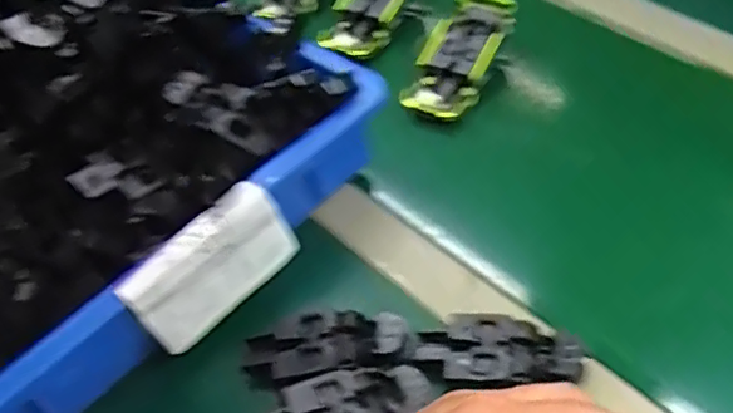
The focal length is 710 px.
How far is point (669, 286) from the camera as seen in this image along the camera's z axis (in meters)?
0.69

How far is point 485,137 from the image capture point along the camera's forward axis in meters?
0.58

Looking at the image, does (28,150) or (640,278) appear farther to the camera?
(640,278)

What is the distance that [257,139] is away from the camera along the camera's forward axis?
1.570 feet

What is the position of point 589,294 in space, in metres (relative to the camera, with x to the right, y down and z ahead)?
(0.227, 0.089, 0.702)

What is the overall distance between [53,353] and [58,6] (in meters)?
0.22

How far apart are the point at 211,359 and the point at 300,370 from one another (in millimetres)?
68

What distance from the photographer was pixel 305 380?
414mm

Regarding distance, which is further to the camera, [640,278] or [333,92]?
[640,278]

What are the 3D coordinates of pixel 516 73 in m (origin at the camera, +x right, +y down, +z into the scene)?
(0.140, -0.124, 0.645)

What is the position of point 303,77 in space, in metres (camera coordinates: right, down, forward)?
(-0.042, -0.087, 0.480)

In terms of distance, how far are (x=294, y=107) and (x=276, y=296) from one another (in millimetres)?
127

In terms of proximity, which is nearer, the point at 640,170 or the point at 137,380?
the point at 137,380

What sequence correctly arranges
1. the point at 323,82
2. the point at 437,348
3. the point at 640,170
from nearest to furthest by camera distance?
the point at 437,348, the point at 323,82, the point at 640,170

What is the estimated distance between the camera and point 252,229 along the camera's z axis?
0.45m

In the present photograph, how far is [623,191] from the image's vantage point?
0.69m

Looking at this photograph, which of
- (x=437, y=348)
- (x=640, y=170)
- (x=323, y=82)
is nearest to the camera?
(x=437, y=348)

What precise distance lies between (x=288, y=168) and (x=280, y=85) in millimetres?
62

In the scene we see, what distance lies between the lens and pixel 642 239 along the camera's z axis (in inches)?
27.25

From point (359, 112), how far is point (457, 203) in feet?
0.58

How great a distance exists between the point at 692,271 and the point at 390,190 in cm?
33.8

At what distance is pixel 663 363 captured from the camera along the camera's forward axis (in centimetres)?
70.4

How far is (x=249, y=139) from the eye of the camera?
0.48 m
